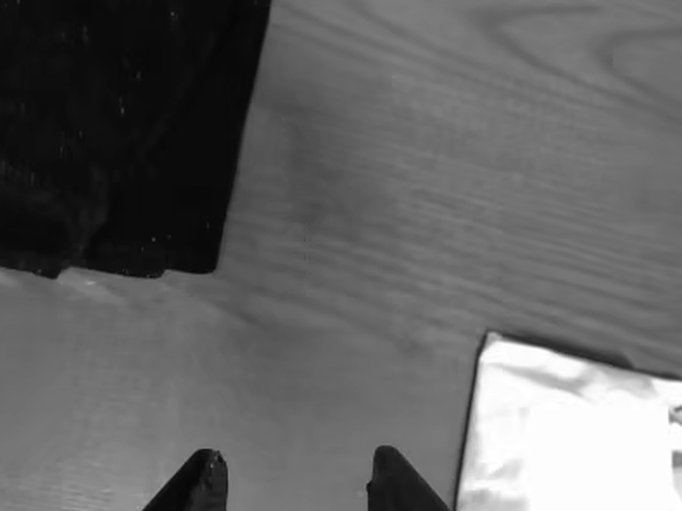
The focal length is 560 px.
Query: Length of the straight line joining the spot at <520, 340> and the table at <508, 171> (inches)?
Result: 4.5
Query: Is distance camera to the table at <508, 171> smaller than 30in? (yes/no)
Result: Yes
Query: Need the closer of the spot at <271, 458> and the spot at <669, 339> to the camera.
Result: spot at <271, 458>
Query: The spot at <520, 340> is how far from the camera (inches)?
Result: 14.2
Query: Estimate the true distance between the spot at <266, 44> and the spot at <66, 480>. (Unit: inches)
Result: 11.6
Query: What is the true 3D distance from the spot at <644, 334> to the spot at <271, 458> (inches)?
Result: 10.0
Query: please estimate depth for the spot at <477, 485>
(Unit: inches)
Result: 12.7
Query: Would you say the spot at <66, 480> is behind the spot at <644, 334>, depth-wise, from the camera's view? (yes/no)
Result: No
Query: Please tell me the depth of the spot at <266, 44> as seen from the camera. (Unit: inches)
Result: 14.8
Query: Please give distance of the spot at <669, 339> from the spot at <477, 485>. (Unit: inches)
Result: 6.6
